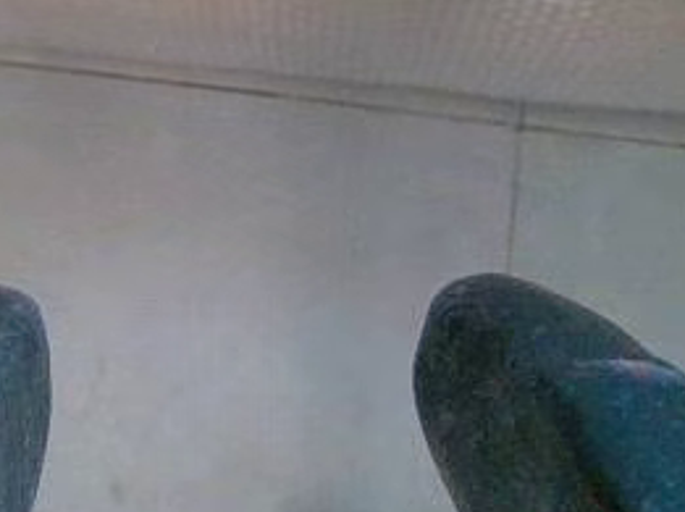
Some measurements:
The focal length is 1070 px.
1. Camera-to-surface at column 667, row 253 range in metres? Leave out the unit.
0.693
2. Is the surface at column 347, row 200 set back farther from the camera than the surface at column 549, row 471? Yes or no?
yes
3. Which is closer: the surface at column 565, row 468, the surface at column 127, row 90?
surface at column 565, row 468
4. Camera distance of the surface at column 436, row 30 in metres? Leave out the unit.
0.592
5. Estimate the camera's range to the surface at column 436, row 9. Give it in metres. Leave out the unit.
0.565
